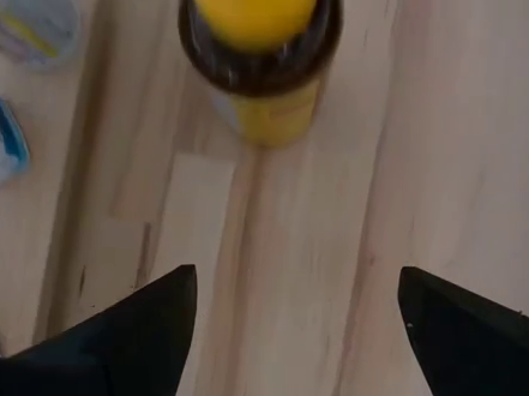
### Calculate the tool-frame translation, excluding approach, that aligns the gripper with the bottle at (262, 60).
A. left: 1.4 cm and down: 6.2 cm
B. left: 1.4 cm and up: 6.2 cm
B

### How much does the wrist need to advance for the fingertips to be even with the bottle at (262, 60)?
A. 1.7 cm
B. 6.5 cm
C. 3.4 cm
B

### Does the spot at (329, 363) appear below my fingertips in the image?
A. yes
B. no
A

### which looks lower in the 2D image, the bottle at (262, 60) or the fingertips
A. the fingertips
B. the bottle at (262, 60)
A

